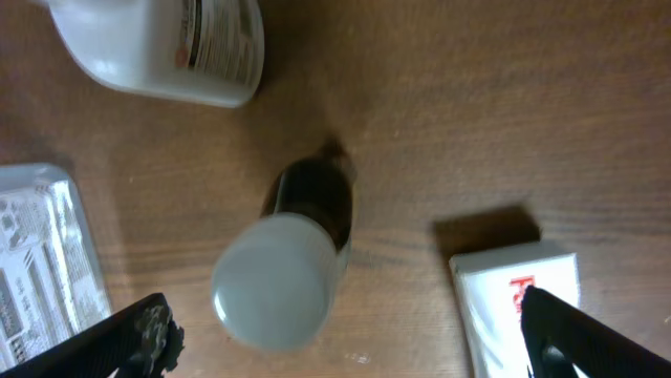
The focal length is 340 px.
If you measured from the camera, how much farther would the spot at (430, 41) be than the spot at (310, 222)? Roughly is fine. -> Looks like 80 mm.
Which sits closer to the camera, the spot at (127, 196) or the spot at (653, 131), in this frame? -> It looks like the spot at (653, 131) is nearer.
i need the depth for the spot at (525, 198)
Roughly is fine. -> Around 177 mm.
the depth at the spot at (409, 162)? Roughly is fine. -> Close to 180 mm.
